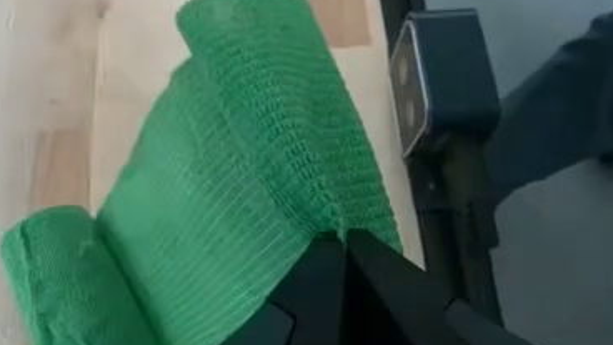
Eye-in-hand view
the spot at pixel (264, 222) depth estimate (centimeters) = 11.8
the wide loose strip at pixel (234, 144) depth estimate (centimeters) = 12.4
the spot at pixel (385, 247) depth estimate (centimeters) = 9.6
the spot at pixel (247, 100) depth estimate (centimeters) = 11.9
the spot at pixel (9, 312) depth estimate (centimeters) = 22.8
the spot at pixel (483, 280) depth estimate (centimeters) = 21.7
